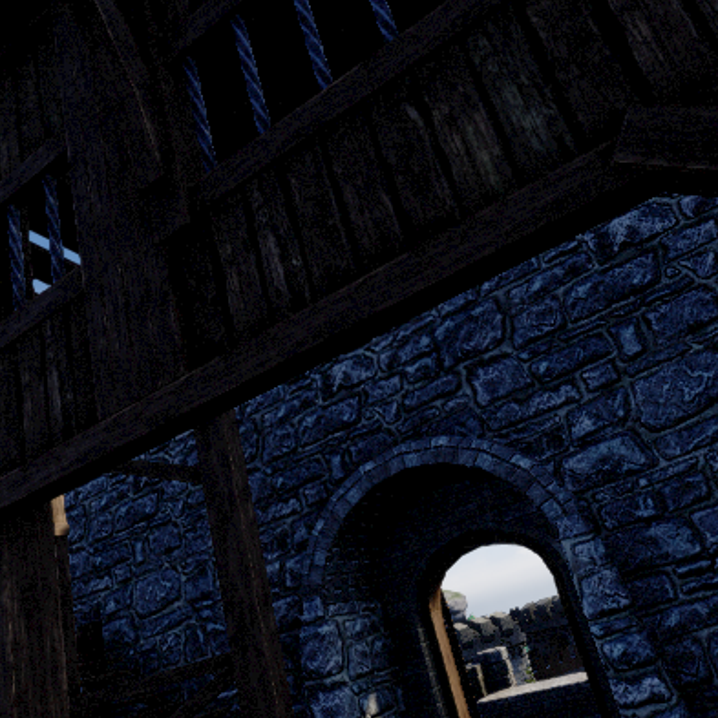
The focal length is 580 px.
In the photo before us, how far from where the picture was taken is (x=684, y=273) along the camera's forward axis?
571 centimetres

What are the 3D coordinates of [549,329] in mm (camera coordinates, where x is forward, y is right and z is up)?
(6217, 2022, 274)

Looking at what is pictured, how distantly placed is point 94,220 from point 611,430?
4737 mm

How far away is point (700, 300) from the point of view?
556 cm

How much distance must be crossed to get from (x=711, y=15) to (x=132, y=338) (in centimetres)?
240

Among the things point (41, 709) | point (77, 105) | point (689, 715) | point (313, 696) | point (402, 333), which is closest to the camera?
point (41, 709)

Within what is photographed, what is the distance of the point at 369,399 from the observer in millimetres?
7069

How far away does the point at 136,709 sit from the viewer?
7.47 metres

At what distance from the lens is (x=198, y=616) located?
24.3 ft

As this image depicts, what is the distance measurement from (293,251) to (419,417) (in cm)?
449

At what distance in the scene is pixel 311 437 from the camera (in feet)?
24.1

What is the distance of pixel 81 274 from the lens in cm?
305

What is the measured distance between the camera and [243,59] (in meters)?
2.91

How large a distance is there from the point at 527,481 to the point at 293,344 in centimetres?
423

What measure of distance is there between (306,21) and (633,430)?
4486 millimetres

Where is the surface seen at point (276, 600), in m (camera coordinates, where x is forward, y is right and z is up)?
(6.88, -1.01, -2.99)

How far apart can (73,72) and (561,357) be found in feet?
15.4

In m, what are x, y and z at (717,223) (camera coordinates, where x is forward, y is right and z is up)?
(5.70, 3.43, 1.25)

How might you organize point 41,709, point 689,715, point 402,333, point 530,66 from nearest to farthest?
point 530,66, point 41,709, point 689,715, point 402,333

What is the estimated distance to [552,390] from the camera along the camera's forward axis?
5998 mm

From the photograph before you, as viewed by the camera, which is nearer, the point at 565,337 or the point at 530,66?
the point at 530,66

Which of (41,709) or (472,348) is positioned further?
(472,348)

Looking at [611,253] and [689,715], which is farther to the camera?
[611,253]
